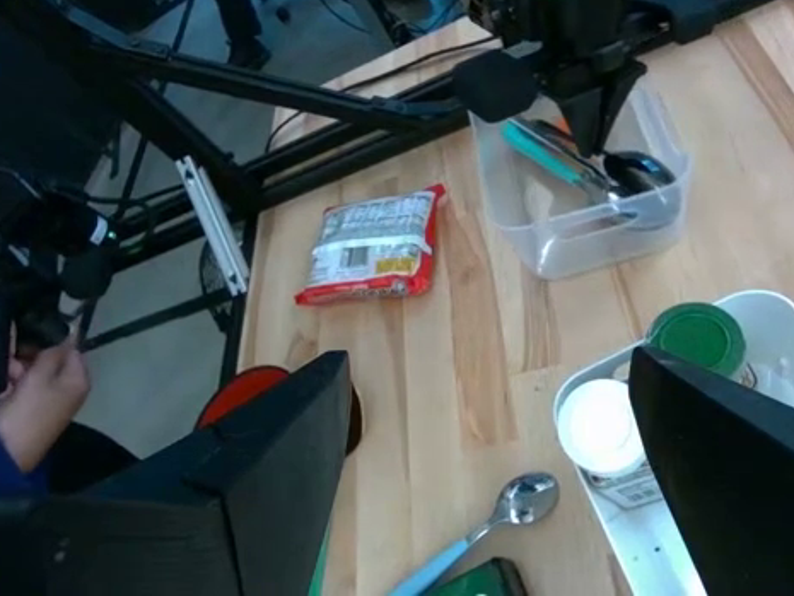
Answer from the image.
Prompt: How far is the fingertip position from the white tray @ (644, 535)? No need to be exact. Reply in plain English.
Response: Approximately 27 centimeters.

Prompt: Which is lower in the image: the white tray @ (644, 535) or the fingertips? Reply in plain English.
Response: In the image, the white tray @ (644, 535) appears lower than the fingertips.

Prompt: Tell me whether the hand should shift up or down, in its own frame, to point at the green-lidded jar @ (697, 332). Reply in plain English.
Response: In the gripper frame, the vertical direction toward the green-lidded jar @ (697, 332) is down.

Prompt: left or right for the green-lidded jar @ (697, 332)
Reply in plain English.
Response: Right, judging by the image.

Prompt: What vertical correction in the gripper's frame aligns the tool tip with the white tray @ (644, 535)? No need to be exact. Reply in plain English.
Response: In the end effector's frame, the vertical correction needed to align with the white tray @ (644, 535) is 20 centimeters down.

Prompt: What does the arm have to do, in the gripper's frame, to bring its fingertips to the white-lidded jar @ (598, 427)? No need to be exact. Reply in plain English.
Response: It needs 6 centimeters right, 10 centimeters down and 12 centimeters forward.

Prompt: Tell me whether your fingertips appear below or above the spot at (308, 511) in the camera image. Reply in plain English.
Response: The fingertips appear above the spot at (308, 511) in the camera image.

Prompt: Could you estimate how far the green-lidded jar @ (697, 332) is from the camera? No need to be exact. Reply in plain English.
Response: The depth is 26 centimeters.

